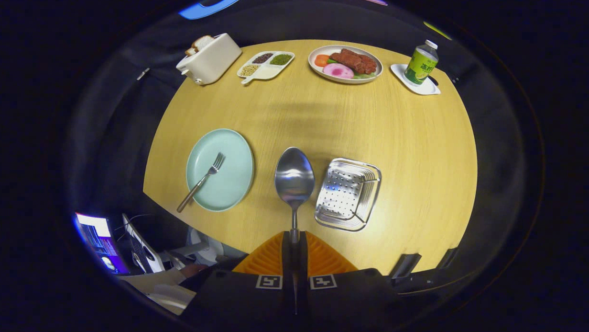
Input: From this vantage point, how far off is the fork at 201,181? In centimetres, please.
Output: 33.4 cm
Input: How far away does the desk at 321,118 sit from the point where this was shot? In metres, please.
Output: 0.319 m
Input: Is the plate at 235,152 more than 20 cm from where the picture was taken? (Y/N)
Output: Y
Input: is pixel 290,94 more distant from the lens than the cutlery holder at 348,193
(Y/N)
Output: Y
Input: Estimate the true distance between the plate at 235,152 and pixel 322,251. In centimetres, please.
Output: 30.8 cm
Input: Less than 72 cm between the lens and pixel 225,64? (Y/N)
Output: Y
